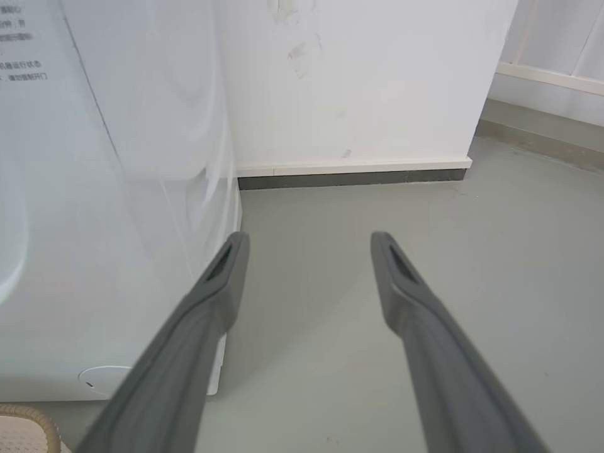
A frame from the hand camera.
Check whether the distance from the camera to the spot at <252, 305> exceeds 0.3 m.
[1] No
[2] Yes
[2] Yes
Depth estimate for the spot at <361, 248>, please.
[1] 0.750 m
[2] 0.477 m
[1] 0.750 m
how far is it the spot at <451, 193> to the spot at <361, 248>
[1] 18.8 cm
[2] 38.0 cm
[2] 38.0 cm
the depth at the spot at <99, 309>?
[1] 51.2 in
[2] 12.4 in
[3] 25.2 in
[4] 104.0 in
[2] 12.4 in
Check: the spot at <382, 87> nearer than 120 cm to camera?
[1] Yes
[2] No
[1] Yes
